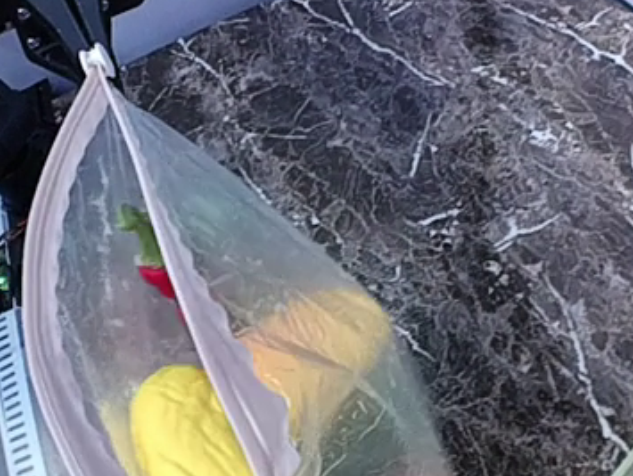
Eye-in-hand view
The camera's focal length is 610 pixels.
Q1. Range to point x=591, y=407?
A1. Approximately 43 centimeters.

Q2. In the actual world, point x=591, y=407 is how far from point x=441, y=106?
A2. About 34 centimeters.

Q3. delta depth point x=464, y=193 vs point x=580, y=366?
A3. My estimate is 11 centimeters.

Q4. Point x=16, y=182 and point x=464, y=193: distance?
A4. Straight line: 45 centimeters.

Q5. Range to point x=16, y=182?
A5. About 58 centimeters.

